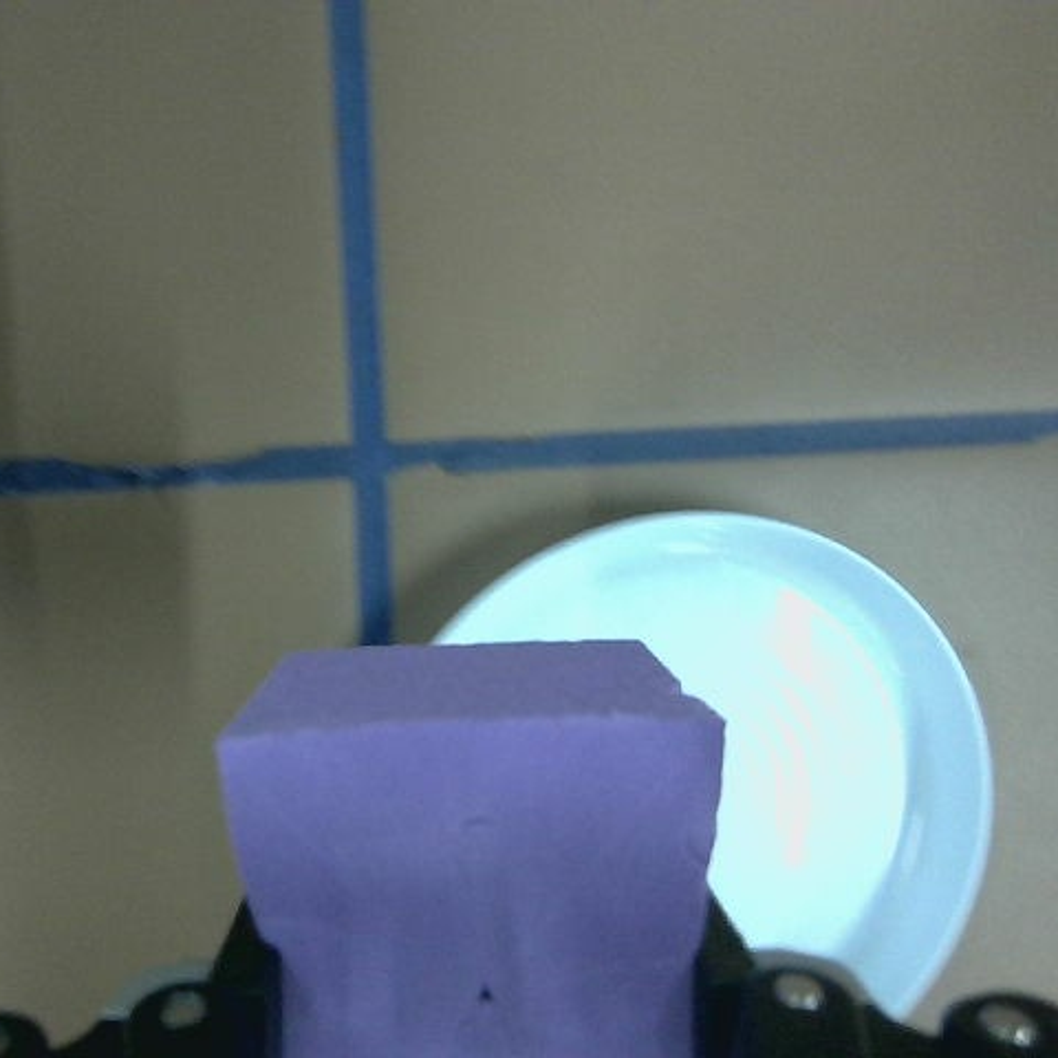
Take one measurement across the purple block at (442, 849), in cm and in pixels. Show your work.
True size ≈ 5.7 cm
Opposite edges: (236, 849), (710, 849)
Size in the image = 710 − 236 = 474 px
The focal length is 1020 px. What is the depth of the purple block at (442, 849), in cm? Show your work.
Distance = focal length × true size / size in the image = 1020 × 5.7 / 474 = 12.3 cm
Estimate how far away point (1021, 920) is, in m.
0.33
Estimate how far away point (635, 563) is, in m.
0.29
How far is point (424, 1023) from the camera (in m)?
0.13
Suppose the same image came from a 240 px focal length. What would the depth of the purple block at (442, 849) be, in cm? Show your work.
Distance = focal length × true size / size in the image = 240 × 5.7 / 474 = 2.9 cm
